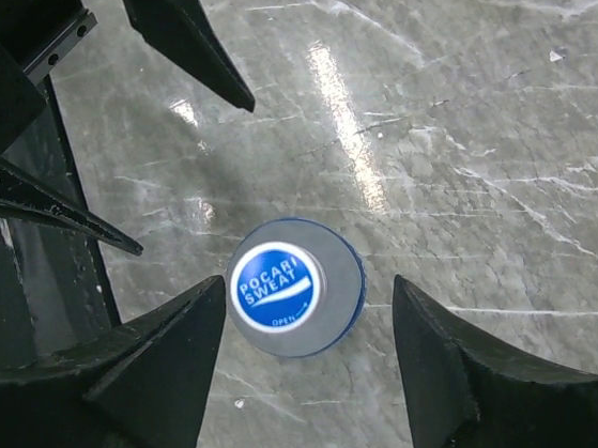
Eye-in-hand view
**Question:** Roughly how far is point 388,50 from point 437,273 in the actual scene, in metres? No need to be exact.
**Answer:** 0.19

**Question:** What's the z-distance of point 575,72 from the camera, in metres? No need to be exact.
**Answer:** 0.34

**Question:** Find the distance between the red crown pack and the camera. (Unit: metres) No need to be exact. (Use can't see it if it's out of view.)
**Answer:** can't see it

